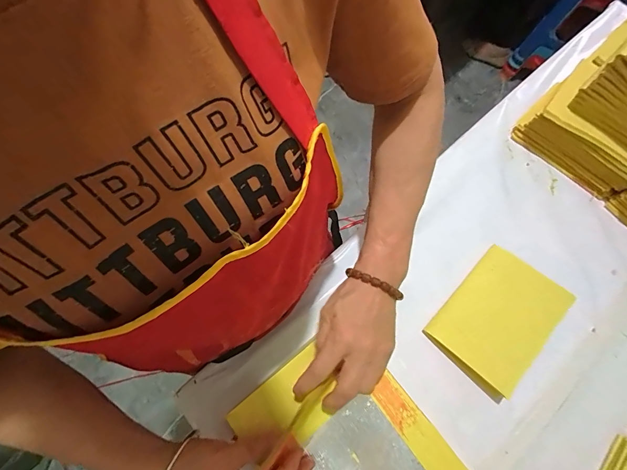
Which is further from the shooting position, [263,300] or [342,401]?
[342,401]

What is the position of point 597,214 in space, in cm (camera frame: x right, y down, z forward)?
(42.1, -3.0, 49.3)

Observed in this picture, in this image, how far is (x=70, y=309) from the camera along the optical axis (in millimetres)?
162

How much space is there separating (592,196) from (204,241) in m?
0.578

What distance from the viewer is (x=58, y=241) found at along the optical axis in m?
0.145

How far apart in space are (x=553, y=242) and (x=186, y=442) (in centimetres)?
52.2

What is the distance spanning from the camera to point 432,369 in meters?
0.422

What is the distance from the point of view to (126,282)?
0.563ft

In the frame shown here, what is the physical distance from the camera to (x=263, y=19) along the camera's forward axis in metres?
0.156

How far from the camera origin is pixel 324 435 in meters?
0.330

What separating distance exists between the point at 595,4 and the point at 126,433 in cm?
184.8

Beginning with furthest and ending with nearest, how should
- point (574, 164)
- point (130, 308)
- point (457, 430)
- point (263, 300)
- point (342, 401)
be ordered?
point (574, 164) → point (457, 430) → point (342, 401) → point (263, 300) → point (130, 308)

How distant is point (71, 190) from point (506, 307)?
458mm

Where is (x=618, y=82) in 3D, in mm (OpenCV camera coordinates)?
(368, -184, 402)

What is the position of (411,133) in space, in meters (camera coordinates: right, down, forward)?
(0.090, -0.093, 0.304)

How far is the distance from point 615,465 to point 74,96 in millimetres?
600

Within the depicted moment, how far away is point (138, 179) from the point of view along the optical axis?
151 mm

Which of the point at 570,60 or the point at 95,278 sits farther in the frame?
the point at 570,60

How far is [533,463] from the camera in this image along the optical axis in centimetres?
39.2

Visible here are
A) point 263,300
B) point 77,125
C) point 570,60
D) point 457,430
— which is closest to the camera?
point 77,125

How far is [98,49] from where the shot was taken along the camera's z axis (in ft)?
0.396

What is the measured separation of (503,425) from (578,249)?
0.870ft

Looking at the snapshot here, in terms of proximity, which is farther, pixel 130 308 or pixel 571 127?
pixel 571 127
